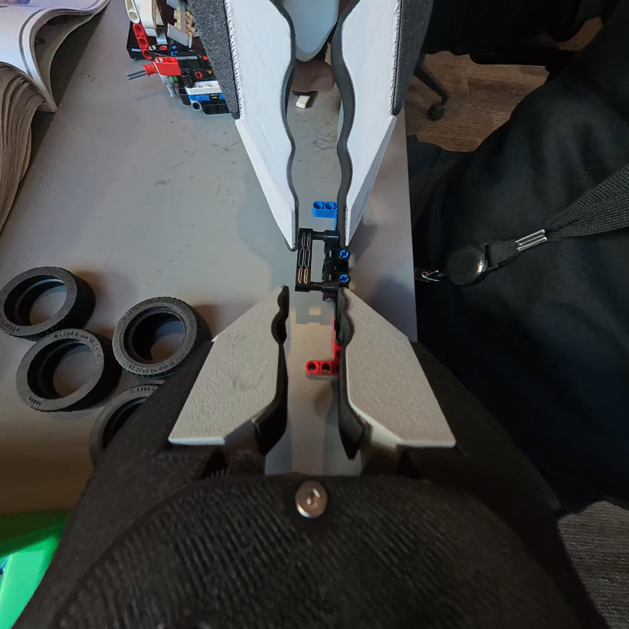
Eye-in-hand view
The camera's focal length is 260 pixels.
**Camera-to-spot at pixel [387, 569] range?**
0.042 m.

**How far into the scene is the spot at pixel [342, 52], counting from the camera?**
0.110 m.

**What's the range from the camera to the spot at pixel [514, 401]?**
0.192 m.

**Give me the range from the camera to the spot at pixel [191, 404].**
0.072 m.

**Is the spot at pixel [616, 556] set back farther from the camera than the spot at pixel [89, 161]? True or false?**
True.

